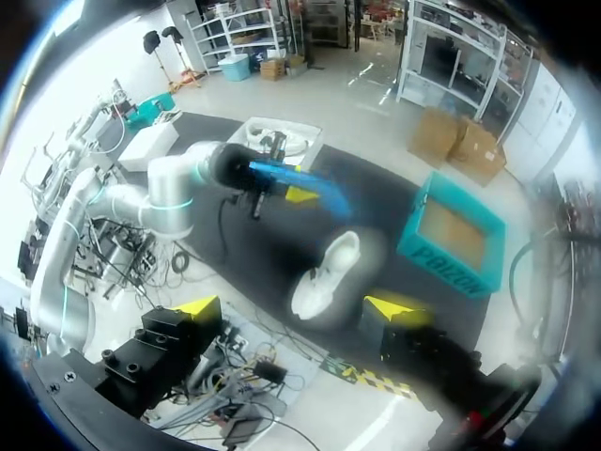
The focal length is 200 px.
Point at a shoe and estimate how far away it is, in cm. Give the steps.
Pixel: (323, 275)
Edges: (299, 317), (353, 231)
Apparent size = sqrt((353 - 299)**2 + (317 - 231)**2) = 102 px
Real size ~ 28.6 cm
Distance = focal length * real size / apparent size = 200 * 28.6 / 102 = 56.1 cm
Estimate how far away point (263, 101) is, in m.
2.418
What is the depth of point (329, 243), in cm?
65.1
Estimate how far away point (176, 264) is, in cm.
151.4
